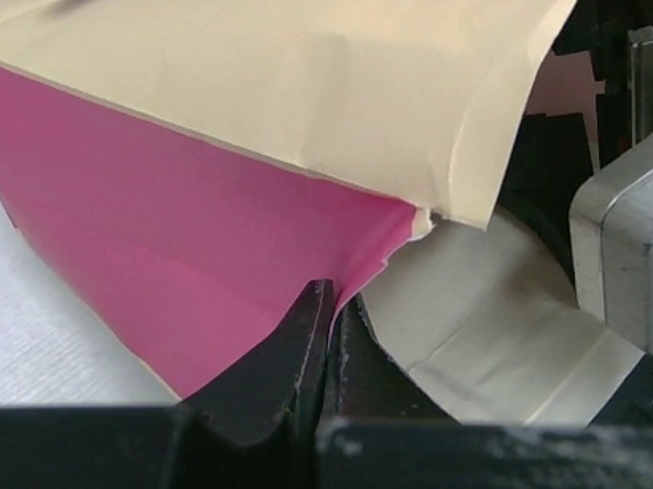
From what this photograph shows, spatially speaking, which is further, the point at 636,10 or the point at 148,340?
the point at 148,340

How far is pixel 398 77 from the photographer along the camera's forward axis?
0.361 ft

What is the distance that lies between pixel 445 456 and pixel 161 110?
0.427ft

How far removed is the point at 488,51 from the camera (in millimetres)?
102

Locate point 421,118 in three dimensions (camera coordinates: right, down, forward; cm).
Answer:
(1.6, -2.2, 10.7)

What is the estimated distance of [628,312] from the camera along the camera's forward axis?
132mm

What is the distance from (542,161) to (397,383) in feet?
0.57

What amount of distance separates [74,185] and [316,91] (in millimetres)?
116

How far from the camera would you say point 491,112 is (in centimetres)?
10.1

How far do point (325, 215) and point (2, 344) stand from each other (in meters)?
0.25

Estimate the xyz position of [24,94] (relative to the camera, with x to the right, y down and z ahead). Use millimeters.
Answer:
(-91, -45, 191)

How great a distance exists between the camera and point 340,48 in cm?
11.9

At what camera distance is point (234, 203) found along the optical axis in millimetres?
148

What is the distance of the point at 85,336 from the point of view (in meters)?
0.33

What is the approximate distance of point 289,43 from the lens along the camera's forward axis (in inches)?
4.97

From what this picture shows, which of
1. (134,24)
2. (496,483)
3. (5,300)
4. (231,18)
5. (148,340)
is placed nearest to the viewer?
(496,483)

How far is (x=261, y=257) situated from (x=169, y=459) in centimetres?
11.8

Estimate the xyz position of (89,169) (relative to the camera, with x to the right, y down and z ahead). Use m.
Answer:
(-0.071, -0.022, 0.190)

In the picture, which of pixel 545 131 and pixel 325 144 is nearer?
pixel 325 144

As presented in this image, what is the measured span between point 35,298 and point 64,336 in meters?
0.03

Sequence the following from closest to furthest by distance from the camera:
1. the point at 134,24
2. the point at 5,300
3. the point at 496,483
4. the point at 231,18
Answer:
the point at 496,483
the point at 231,18
the point at 134,24
the point at 5,300

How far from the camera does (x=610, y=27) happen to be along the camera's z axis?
158 millimetres

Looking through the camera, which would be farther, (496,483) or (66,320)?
(66,320)
